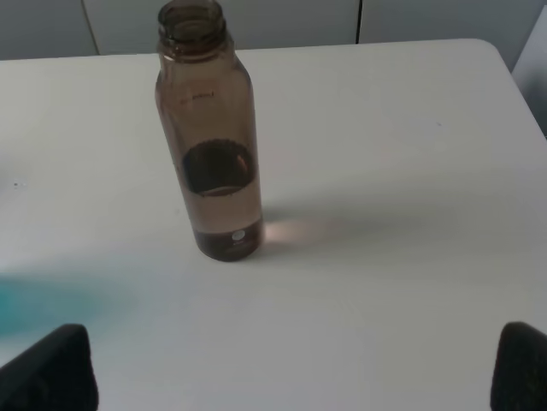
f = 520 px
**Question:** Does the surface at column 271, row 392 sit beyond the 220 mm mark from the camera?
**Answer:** yes

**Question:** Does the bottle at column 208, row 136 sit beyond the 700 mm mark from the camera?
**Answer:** no

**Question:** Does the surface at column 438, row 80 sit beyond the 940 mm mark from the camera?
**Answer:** no

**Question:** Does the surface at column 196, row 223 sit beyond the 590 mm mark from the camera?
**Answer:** no

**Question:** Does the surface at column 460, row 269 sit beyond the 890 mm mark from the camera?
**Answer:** no

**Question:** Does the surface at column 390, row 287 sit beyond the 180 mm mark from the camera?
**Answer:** yes

